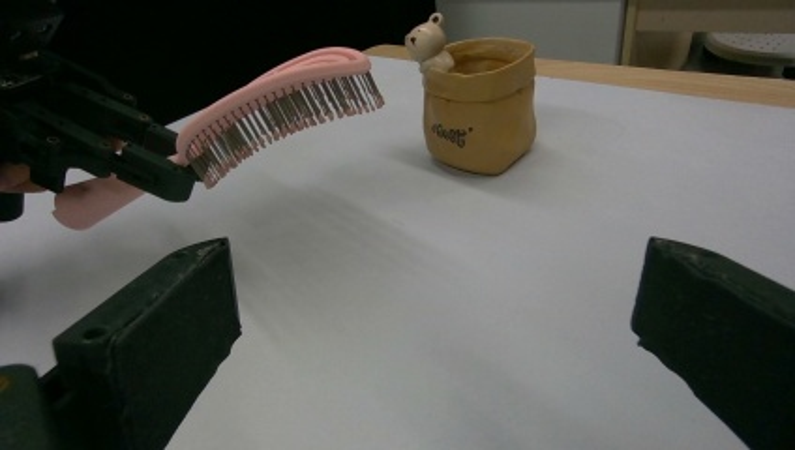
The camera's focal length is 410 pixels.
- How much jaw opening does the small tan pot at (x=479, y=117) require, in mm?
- 74 mm
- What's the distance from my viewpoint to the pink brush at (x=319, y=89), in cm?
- 20.3 cm
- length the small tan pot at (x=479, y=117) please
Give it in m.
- 0.104 m
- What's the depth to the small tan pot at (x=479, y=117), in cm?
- 26.9 cm
